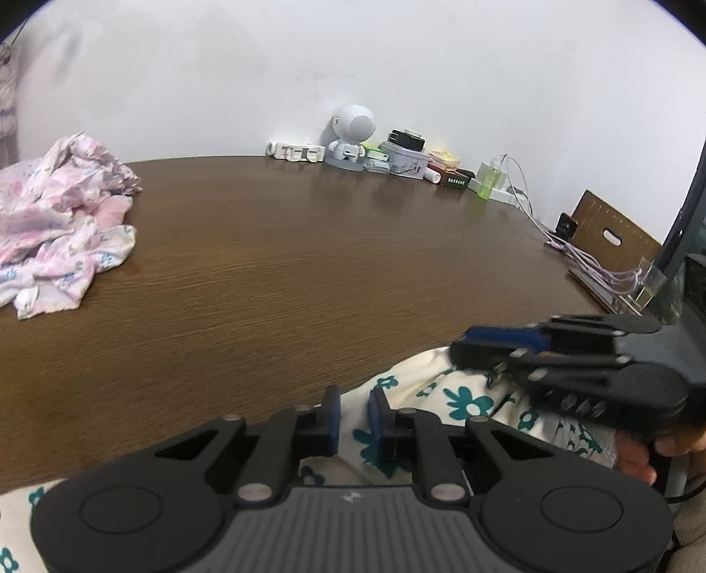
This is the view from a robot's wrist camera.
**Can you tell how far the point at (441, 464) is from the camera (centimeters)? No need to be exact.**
7 centimeters

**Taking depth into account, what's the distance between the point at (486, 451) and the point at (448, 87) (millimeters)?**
860 millimeters

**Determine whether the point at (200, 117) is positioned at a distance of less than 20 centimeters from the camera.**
No

